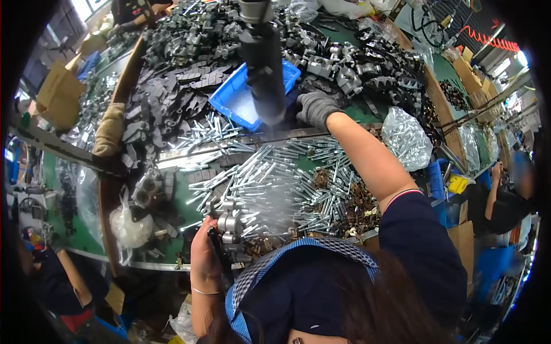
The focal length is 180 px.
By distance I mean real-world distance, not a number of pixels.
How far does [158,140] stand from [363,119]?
0.56 metres

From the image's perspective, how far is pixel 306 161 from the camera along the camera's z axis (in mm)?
418

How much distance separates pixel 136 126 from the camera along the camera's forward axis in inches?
13.74

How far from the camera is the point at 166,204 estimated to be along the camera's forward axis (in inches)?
14.60

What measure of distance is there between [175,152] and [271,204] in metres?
0.28

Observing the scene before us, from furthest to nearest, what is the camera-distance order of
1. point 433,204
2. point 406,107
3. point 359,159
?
1. point 406,107
2. point 433,204
3. point 359,159

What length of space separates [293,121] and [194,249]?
13.93 inches

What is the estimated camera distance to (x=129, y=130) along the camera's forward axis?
343mm

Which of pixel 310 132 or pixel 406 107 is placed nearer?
pixel 310 132

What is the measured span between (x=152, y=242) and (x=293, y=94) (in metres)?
0.54

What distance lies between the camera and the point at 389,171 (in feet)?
0.84

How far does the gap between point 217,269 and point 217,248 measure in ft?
0.15

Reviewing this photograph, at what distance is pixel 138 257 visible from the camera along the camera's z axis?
0.33 meters

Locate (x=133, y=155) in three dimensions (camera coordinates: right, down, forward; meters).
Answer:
(-0.384, -0.043, 0.356)

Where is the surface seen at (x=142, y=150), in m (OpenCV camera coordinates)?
(-0.367, -0.058, 0.380)

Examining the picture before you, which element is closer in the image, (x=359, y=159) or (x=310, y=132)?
(x=359, y=159)

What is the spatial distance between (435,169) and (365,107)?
32.6cm

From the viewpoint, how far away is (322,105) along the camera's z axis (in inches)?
13.06

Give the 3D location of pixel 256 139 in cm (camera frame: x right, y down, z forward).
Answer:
(-4.8, -7.7, 41.3)

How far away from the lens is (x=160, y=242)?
1.147 ft

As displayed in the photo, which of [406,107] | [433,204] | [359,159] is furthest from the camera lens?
[406,107]

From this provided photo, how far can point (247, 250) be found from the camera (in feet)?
1.19

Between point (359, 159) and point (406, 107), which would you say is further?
point (406, 107)
